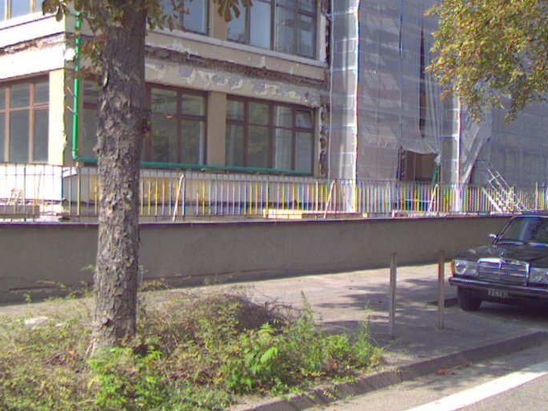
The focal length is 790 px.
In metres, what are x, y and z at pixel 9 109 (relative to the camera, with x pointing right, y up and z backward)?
(-7.94, 2.79, -22.98)

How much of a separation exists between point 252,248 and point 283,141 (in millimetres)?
18603

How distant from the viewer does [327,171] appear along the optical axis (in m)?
30.6

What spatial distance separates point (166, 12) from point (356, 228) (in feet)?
33.4

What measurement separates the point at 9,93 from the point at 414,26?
16472 millimetres

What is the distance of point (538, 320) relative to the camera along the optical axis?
1106cm

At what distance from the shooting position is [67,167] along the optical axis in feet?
68.4

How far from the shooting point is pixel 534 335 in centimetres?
958

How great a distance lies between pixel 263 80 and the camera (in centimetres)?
2734

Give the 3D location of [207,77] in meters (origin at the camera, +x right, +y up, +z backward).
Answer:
(-2.17, 3.94, -25.16)

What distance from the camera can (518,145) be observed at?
39355 mm

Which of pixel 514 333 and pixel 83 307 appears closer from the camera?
pixel 83 307

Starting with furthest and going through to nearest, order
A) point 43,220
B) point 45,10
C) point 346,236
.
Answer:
point 346,236 → point 43,220 → point 45,10

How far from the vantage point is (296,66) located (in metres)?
28.6

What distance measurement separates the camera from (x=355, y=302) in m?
11.1

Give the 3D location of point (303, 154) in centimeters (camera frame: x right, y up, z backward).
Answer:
(107, 192, -3086)

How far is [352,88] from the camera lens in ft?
104

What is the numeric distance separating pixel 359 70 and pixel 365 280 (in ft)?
54.4

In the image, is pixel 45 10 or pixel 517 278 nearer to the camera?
pixel 45 10

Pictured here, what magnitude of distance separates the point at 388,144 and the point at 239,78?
7054 mm

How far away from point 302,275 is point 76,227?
30.9 feet

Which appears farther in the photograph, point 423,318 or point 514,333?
point 423,318

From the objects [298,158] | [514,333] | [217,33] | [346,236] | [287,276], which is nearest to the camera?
[514,333]
